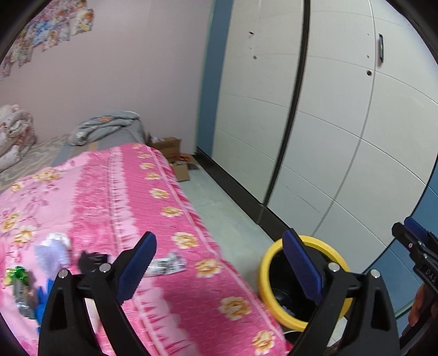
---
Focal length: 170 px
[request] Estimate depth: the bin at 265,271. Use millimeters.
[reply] 327 mm.
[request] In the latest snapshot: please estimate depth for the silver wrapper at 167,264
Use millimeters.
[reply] 251 mm.
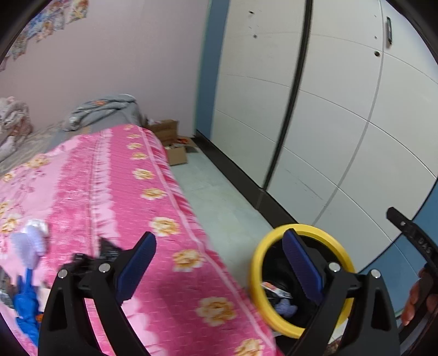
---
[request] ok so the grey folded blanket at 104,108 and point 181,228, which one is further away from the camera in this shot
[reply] The grey folded blanket at 104,108.
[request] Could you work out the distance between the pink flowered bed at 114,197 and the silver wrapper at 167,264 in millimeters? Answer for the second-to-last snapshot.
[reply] 265 mm.
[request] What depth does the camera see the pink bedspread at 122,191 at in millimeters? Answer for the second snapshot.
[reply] 327 mm.
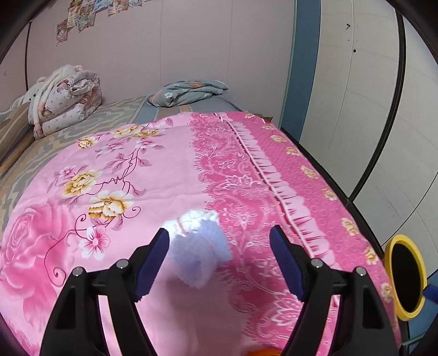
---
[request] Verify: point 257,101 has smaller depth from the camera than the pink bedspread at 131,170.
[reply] No.
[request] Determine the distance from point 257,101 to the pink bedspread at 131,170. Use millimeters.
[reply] 1521 mm.
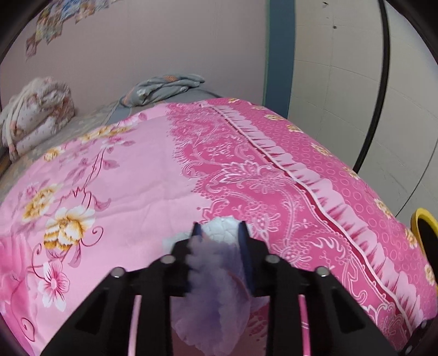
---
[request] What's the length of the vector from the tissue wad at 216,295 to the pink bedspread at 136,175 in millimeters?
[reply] 207 mm.
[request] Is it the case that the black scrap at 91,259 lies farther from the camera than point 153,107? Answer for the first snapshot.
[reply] No.
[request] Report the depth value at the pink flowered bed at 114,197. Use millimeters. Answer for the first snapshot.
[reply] 397 mm.
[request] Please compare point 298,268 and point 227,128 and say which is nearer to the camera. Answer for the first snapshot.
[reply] Point 298,268.
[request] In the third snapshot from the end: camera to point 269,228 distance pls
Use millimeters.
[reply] 1059 mm.
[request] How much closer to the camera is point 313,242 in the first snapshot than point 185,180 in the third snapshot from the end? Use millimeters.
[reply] 950 mm.
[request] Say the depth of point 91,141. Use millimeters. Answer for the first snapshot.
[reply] 840 mm.
